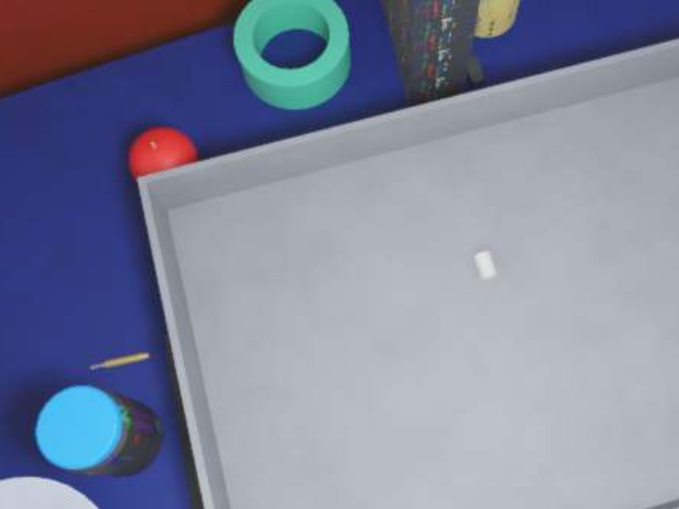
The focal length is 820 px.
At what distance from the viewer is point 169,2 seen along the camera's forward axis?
0.873 metres

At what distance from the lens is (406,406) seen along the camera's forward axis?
0.738 m

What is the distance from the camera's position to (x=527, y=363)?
743mm

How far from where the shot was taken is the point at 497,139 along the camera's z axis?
809 millimetres

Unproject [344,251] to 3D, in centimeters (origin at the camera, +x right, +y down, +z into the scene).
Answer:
(0.5, -0.3, 78.5)

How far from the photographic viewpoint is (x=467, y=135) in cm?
81.2

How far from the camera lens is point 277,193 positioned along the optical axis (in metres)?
0.806

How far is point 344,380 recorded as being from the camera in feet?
2.457

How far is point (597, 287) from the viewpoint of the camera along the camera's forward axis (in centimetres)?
75.9

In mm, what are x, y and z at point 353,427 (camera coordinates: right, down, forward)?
(13, 155, 736)

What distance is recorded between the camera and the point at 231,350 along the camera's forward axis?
0.764 metres

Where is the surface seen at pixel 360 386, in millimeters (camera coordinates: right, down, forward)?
(20, 120, 746)
